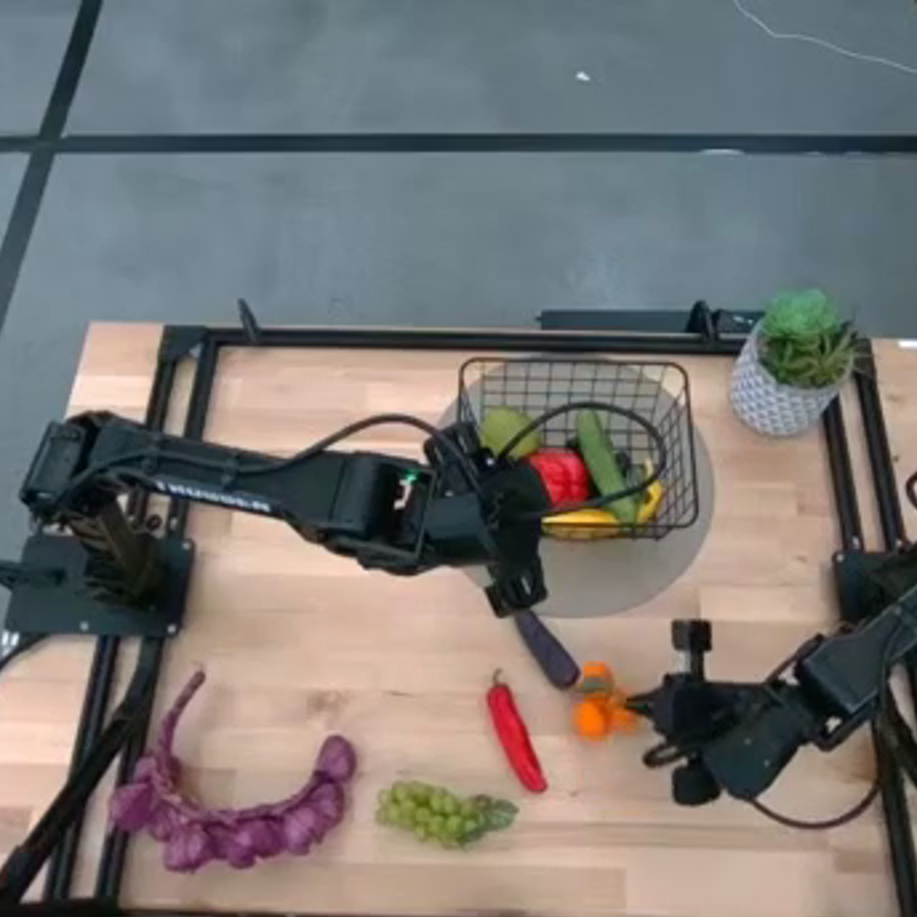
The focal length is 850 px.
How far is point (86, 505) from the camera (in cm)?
66.1
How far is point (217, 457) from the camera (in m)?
0.641
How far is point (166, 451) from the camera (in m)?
0.638
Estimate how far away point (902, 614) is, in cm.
71.6
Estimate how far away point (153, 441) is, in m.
0.640
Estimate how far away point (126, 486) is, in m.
0.637
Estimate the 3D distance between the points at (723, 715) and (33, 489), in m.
0.647
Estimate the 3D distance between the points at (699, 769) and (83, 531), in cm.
63.6
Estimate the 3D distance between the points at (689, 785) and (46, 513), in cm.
63.7
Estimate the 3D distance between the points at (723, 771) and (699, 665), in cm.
14.3
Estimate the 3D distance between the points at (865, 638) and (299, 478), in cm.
49.7
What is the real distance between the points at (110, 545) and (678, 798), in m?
0.609
